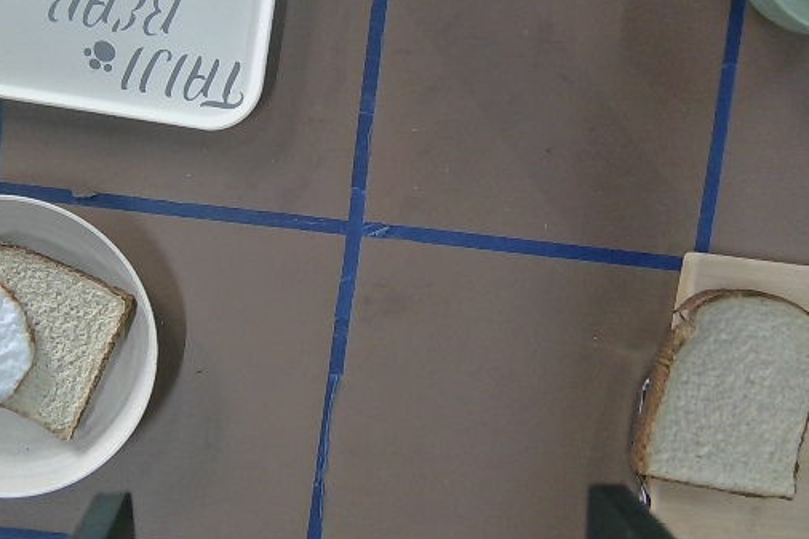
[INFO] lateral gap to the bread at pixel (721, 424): 27.3 cm to the right
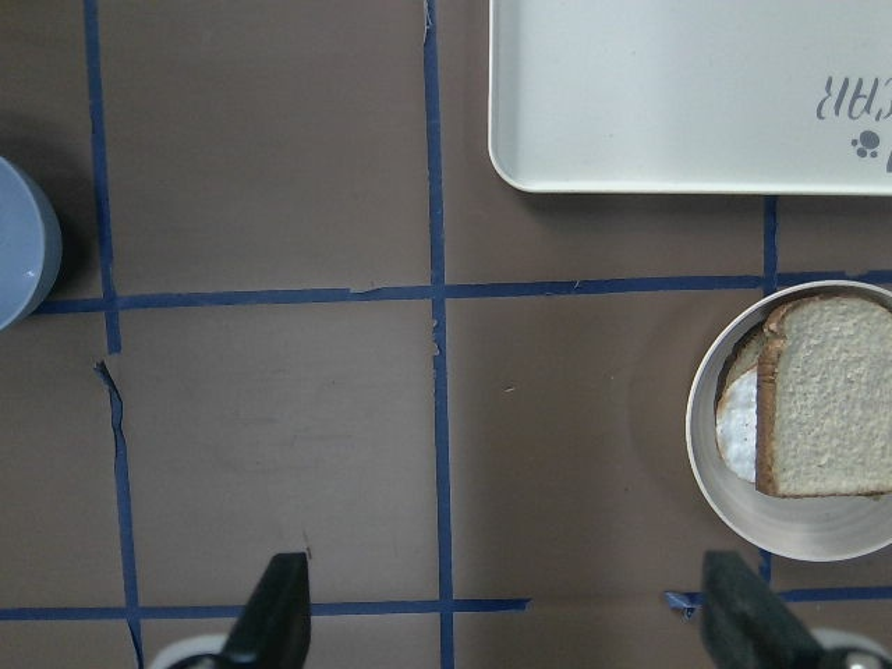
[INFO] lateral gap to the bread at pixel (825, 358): 24.6 cm to the right
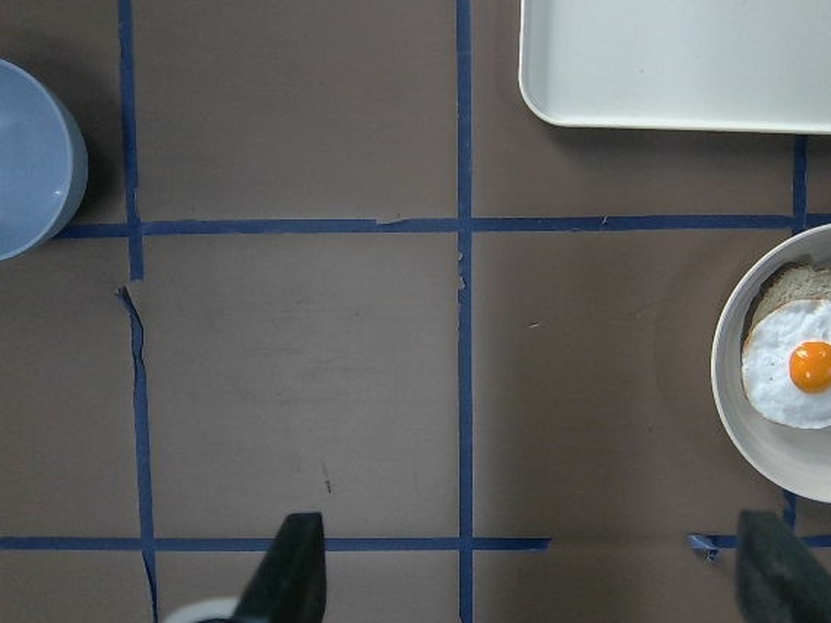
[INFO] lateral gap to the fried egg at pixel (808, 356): 21.6 cm to the right
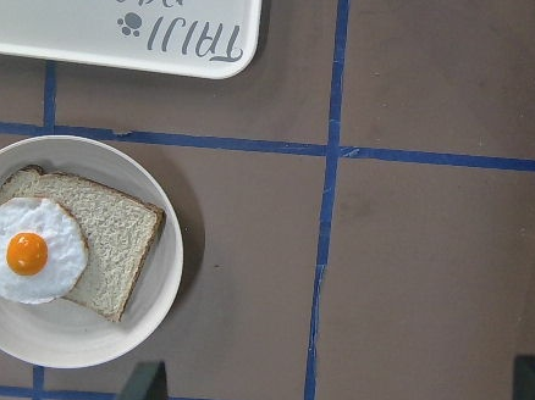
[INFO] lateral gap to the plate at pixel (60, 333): 22.0 cm to the left
